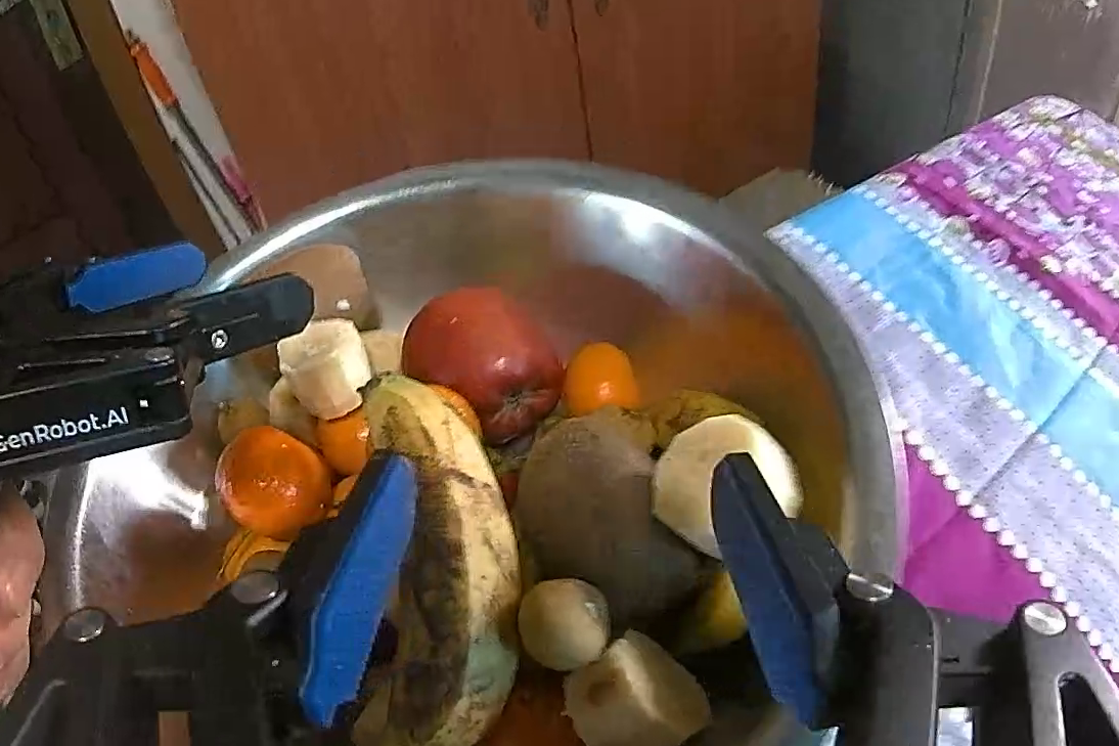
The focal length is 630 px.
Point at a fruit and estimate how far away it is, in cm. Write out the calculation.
Pixel: (473, 341)
Edge pixels: (424, 306), (549, 410)
Apparent size = sqrt((549 - 424)^2 + (410 - 306)^2) = 163 px
True size: about 6.3 cm
Depth = focal length * true size / apparent size = 630 * 6.3 / 163 = 24.3 cm
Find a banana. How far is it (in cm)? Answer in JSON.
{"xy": [461, 572], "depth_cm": 14.7}
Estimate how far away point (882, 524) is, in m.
0.136
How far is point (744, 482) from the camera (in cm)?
9.7
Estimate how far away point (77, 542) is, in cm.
16.1
